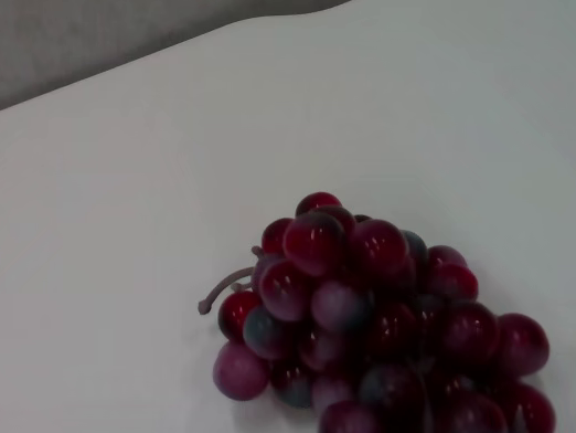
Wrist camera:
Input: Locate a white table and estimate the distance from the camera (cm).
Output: 88,271, 26.2 cm
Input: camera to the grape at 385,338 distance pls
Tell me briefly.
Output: Roughly 17.3 cm from the viewpoint.
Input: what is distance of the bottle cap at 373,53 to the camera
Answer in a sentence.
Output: I can't answer that: there isn't a bottle cap in the photo.
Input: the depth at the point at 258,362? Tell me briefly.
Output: Approximately 19.4 cm.
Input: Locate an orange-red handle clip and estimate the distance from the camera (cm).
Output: This photo doesn't show any orange-red handle clip.
